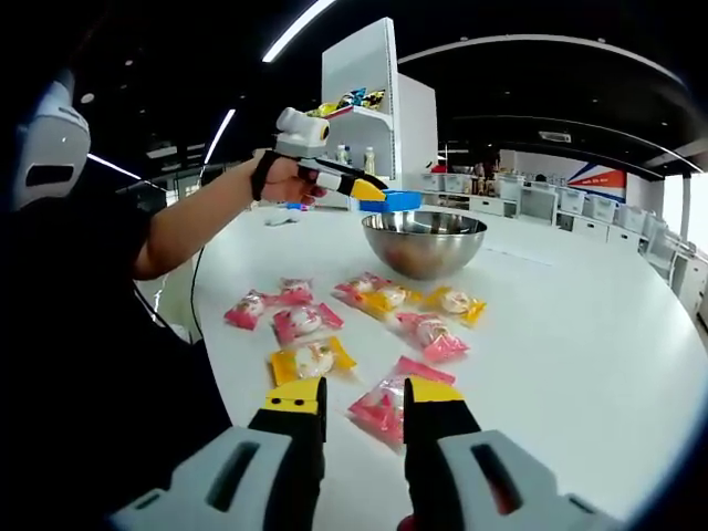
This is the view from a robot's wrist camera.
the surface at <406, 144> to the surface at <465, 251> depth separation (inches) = 96.3
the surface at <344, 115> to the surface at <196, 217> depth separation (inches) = 28.5
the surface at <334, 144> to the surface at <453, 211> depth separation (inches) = 13.7
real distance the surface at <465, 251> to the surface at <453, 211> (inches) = 34.0
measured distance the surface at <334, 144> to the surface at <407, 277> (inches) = 53.7
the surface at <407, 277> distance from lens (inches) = 14.7
